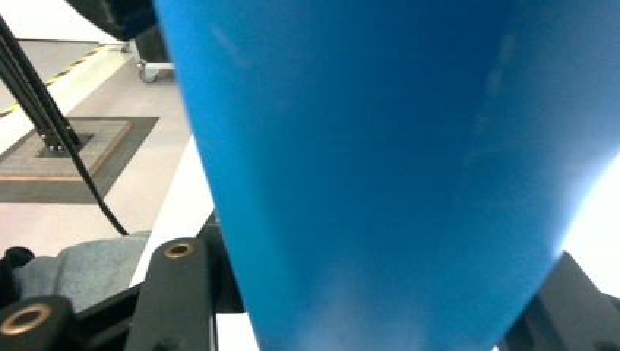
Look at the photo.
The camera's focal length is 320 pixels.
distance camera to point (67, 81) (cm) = 166
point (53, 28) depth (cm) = 222
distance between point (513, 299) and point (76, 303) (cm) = 36
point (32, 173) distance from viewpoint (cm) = 119
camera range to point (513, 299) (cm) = 6
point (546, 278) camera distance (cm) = 7
